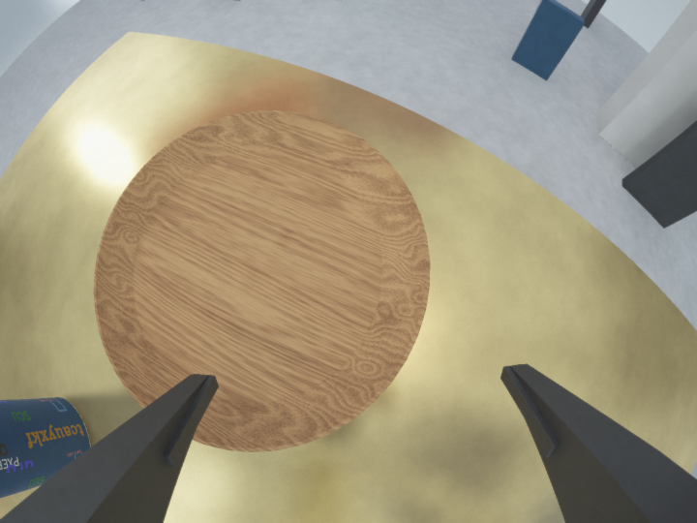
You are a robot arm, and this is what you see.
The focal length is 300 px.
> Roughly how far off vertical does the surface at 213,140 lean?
About 56 degrees
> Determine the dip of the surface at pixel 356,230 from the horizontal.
About 0 degrees
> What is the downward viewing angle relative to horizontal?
About 73 degrees
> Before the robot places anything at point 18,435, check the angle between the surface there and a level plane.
About 90 degrees
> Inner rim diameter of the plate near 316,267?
About 23 centimeters
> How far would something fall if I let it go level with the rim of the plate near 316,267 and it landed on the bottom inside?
About 2 centimeters
